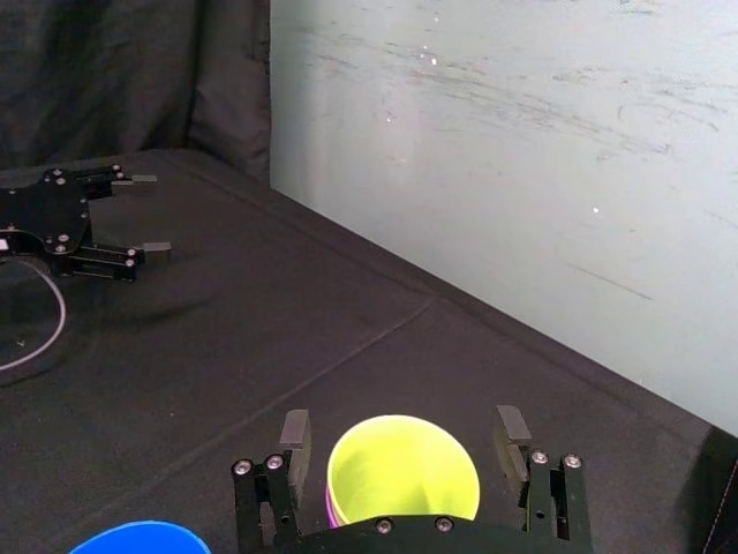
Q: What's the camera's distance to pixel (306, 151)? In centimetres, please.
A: Approximately 104.6 centimetres
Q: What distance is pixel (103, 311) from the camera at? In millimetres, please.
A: Approximately 405 millimetres
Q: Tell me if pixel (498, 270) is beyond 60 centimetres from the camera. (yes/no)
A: Yes
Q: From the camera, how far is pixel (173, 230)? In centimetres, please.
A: Approximately 54.3 centimetres
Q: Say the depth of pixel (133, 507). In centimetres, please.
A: Approximately 26.0 centimetres
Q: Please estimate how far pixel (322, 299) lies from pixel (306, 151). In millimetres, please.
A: Approximately 682 millimetres
